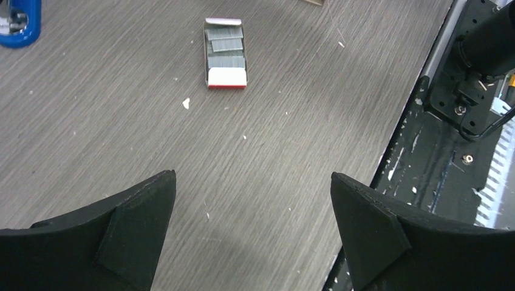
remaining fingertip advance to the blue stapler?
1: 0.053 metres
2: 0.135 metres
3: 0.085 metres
2
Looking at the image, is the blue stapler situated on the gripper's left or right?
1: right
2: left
2
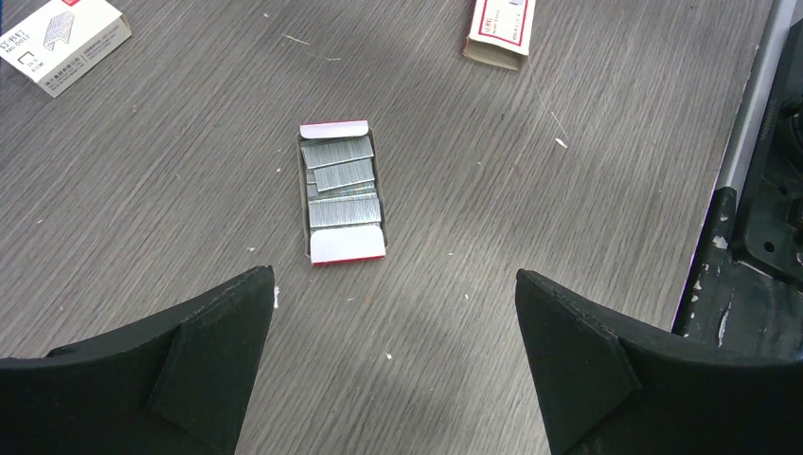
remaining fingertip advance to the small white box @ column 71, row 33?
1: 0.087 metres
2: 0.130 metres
2
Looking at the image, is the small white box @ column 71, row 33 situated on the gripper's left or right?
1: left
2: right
1
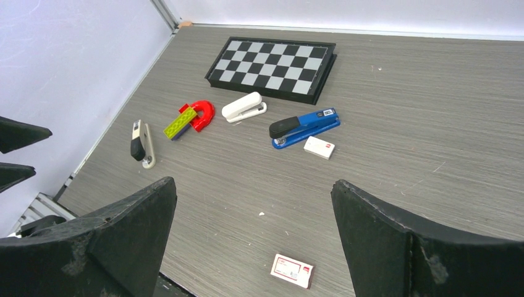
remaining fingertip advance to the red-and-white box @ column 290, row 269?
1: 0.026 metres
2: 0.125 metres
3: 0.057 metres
3
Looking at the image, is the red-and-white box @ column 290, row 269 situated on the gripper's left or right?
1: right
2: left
1
